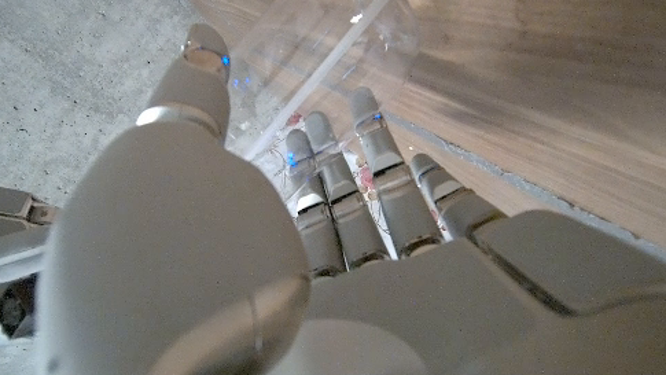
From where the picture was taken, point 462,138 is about 22.6 cm away.
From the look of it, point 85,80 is 58.7 cm from the camera.
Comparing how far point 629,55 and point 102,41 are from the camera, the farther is point 102,41.
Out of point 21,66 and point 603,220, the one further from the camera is point 21,66.
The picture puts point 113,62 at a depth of 60.1 cm.
